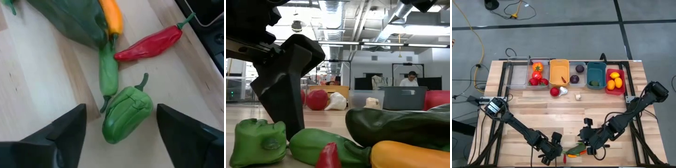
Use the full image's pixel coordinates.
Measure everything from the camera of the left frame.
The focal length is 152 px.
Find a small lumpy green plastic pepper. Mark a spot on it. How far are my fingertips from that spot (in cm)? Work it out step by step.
Where the fingertips would meet: pixel (121, 111), depth ≈ 11.0 cm
Small lumpy green plastic pepper: pixel (126, 114), depth ≈ 9.3 cm
Ahead = object depth − fingertip depth = 9.3 − 11.0 = -1.7 cm
Right of the fingertips ≈ 0.1 cm
Down from the fingertips ≈ -0.1 cm
Distance = √(ahead² + right² + down²) = √((-1.7)² + 0.1² + (-0.1)²) = 1.7 cm
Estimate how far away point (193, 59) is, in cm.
11.9
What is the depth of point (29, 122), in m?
0.112
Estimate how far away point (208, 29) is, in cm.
11.2
